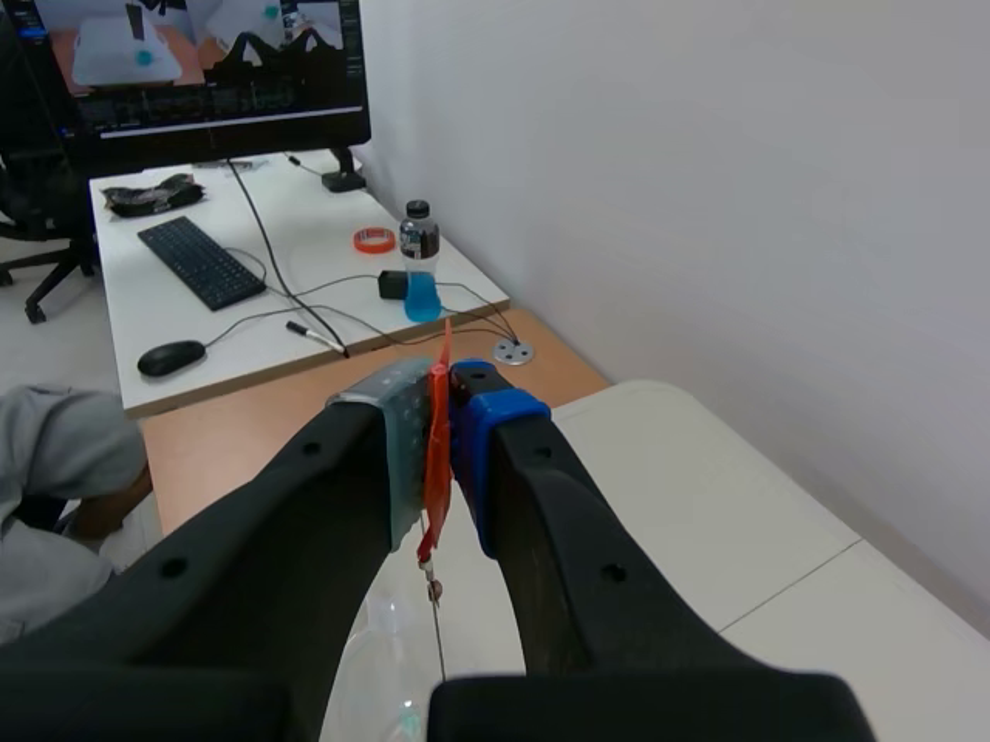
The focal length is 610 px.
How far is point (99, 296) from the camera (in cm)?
248.1
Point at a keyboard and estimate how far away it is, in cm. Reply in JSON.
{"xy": [208, 269], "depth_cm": 123.9}
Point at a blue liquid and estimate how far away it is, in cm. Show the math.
Location: (421, 297)
Endpoints: (422, 272), (422, 320)
Size in pixels = 320 - 272 = 48 px
Real size ≈ 9.0 cm
Depth = focal length * real size / size in pixels = 610 * 9.0 / 48 = 114.4 cm
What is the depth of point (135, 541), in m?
1.52
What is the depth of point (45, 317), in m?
2.35
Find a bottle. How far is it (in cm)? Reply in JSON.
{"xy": [418, 231], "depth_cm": 103.0}
